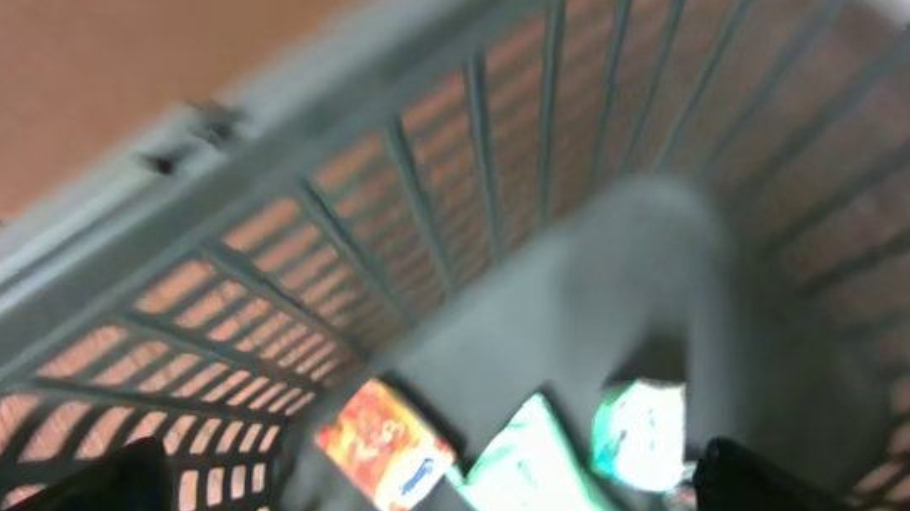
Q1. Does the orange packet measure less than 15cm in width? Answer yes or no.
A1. yes

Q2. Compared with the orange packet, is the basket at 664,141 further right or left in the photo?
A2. right

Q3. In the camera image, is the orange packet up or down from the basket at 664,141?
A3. down

